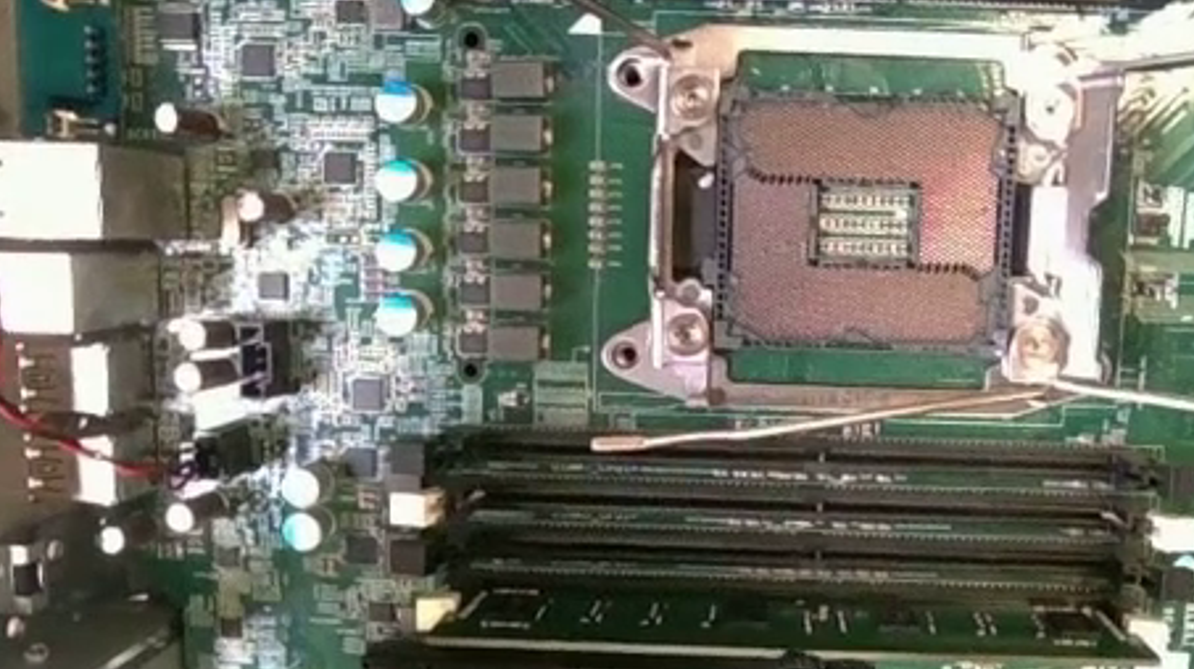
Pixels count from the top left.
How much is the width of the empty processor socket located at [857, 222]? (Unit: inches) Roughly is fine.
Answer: 2 in
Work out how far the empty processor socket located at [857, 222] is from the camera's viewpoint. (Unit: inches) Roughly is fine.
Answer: 8 in
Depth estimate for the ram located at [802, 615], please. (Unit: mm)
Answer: 208 mm
